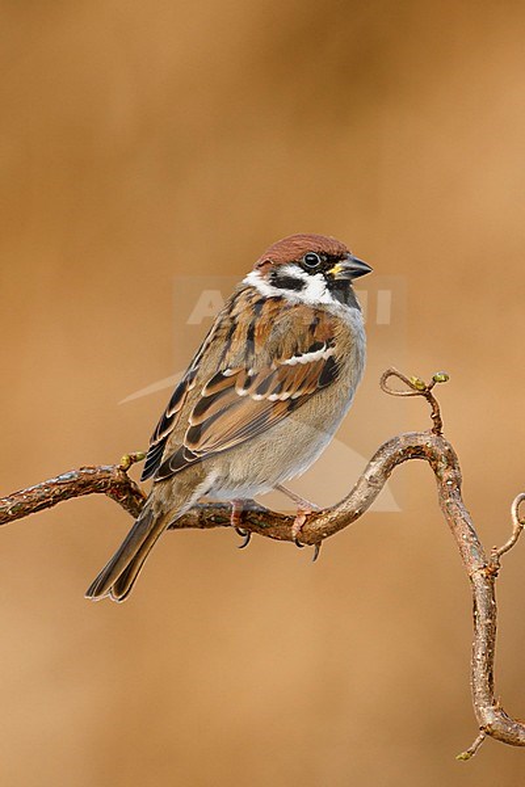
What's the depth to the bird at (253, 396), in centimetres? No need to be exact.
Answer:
Approximately 51 centimetres.
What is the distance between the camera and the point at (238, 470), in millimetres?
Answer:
Approximately 511 millimetres.
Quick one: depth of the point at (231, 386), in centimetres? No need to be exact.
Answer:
Approximately 50 centimetres.
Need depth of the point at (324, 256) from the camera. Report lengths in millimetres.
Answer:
Approximately 486 millimetres.
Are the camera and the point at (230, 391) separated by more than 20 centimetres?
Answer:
Yes.
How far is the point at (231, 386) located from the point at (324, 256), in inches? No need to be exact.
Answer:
Approximately 2 inches.
